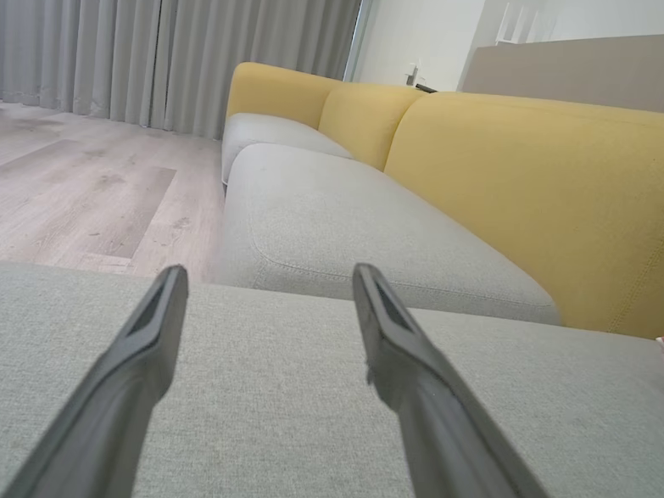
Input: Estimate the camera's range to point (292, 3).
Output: 3.252 m
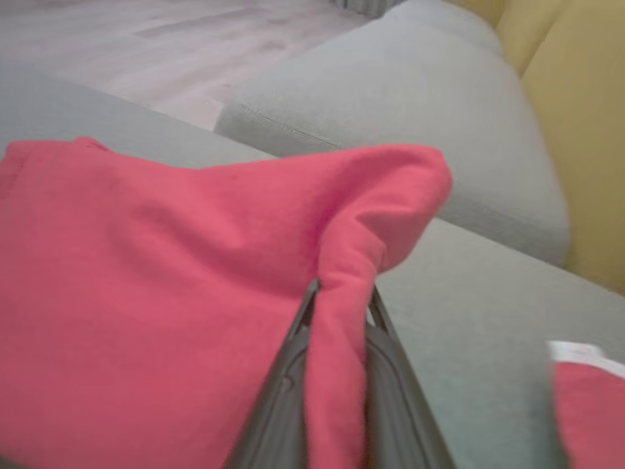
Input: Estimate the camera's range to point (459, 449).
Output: 0.136 m
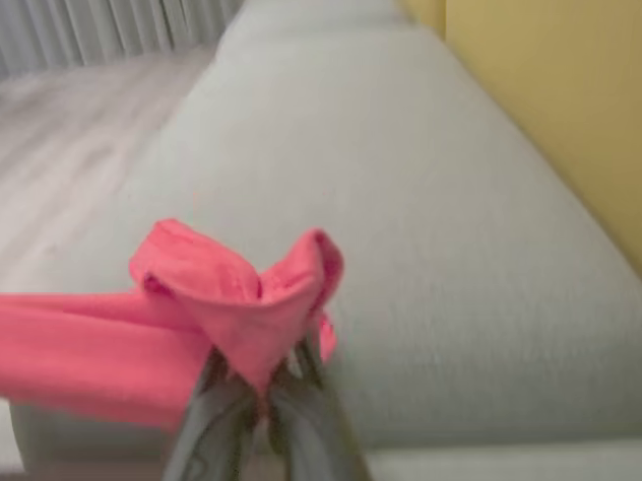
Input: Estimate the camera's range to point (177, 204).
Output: 0.546 m
